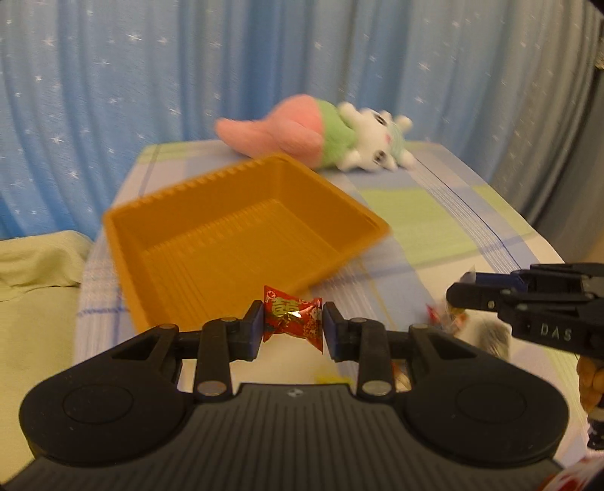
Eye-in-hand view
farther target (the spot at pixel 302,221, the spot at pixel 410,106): spot at pixel 410,106
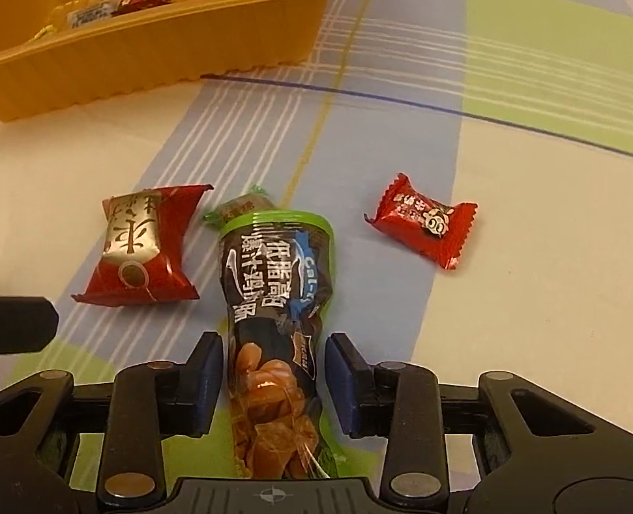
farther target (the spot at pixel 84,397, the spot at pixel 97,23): spot at pixel 97,23
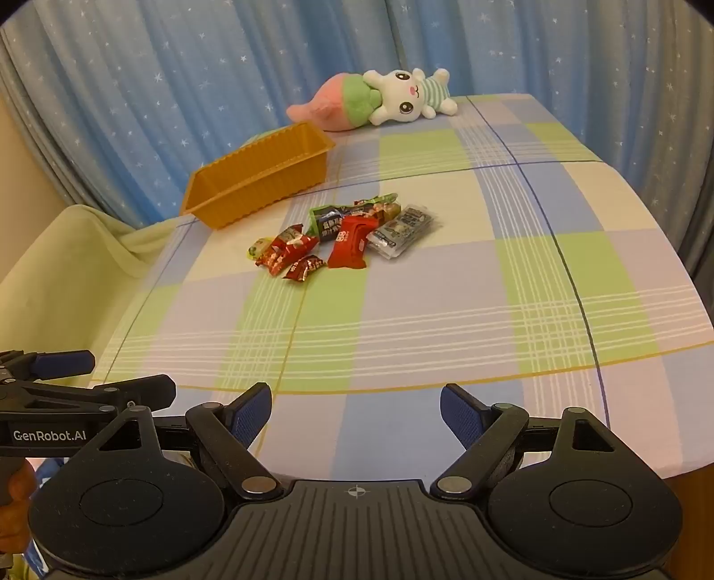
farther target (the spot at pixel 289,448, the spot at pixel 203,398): spot at pixel 203,398
